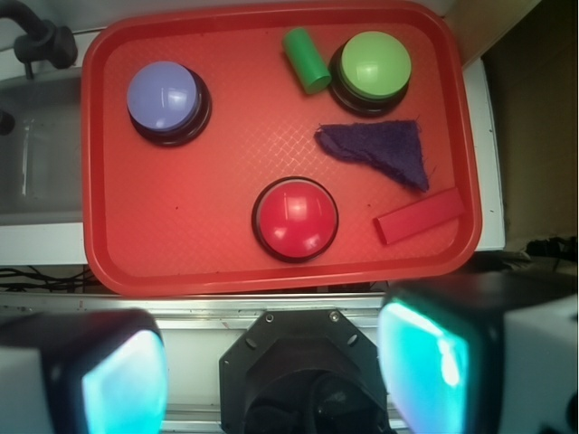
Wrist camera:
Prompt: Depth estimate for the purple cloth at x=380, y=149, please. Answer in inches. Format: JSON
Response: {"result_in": 11.9}

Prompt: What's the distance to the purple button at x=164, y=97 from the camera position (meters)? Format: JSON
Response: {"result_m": 0.286}

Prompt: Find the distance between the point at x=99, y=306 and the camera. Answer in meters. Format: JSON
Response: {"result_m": 0.300}

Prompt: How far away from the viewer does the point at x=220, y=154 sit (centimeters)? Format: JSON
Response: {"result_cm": 31.5}

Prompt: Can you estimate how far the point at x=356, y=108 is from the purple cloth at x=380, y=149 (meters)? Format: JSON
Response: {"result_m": 0.050}

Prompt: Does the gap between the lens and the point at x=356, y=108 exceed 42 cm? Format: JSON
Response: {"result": false}

